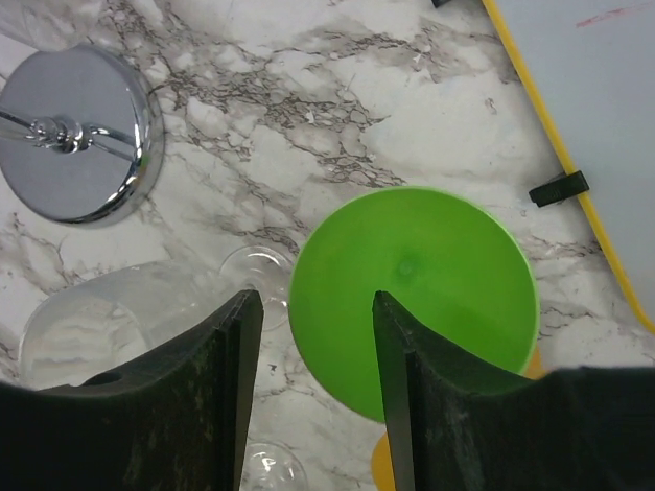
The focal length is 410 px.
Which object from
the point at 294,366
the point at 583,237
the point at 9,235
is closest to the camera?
the point at 583,237

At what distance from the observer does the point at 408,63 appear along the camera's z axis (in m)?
0.289

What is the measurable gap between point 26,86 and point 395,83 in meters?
0.289

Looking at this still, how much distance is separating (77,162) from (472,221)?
31.3cm

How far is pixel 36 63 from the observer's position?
321mm

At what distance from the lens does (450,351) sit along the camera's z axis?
0.286 feet

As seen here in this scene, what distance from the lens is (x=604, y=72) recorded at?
0.216 m

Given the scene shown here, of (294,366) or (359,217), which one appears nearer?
(359,217)

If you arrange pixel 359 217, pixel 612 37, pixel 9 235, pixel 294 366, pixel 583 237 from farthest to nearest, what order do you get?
1. pixel 9 235
2. pixel 294 366
3. pixel 583 237
4. pixel 612 37
5. pixel 359 217

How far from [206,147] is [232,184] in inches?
1.42

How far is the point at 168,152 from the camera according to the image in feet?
1.077

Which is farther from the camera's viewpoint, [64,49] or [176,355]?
[64,49]

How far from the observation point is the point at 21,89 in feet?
1.066

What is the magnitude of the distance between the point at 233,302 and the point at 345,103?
0.698 ft

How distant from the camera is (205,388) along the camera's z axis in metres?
0.083

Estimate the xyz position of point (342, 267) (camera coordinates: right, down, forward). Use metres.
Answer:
(0.005, 0.008, 0.148)

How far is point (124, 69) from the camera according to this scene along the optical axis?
31.4 centimetres

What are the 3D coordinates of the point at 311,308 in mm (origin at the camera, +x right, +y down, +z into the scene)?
(-5, 22, 144)

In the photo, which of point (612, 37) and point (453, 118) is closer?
point (612, 37)

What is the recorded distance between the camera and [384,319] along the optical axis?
11.3 centimetres

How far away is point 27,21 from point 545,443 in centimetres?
46.1

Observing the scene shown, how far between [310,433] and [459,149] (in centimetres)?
24.2

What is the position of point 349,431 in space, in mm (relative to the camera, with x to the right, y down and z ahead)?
(17, 144, 315)
